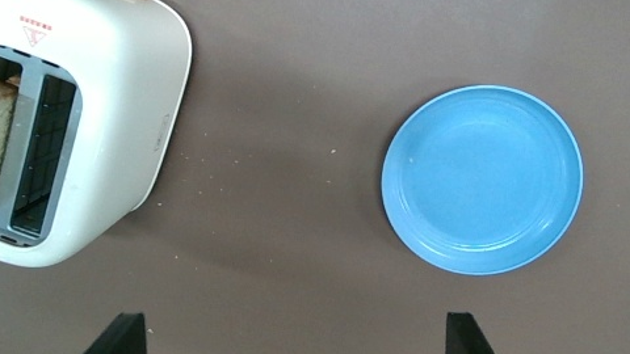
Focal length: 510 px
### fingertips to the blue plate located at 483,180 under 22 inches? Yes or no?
yes

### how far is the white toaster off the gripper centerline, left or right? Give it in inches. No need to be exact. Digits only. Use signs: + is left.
6

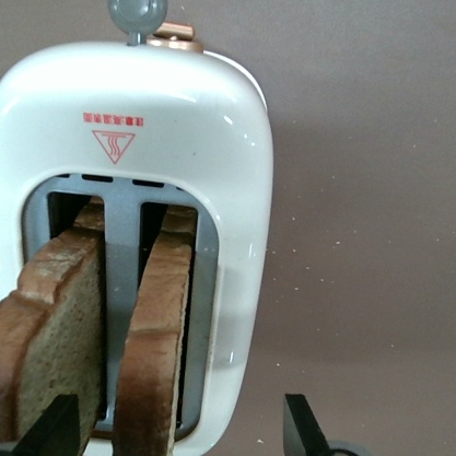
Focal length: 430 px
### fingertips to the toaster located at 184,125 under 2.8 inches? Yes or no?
no

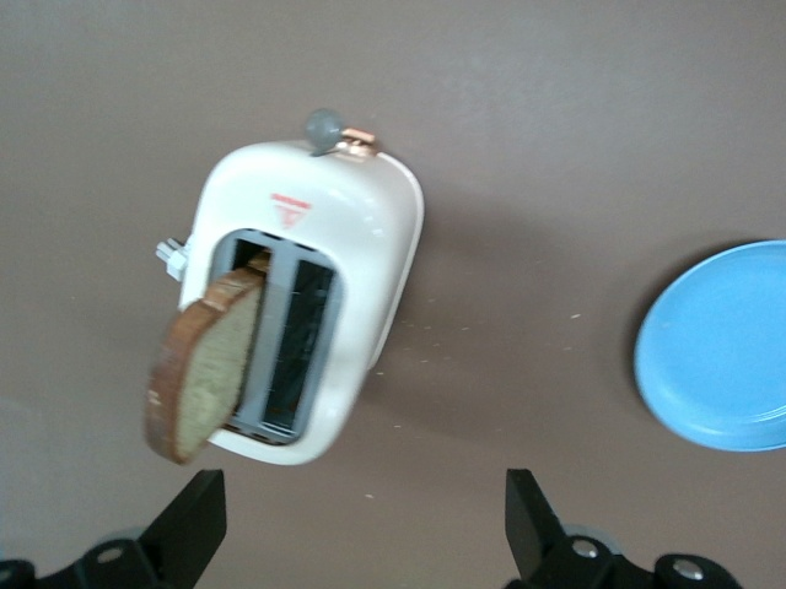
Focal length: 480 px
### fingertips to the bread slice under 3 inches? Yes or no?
no

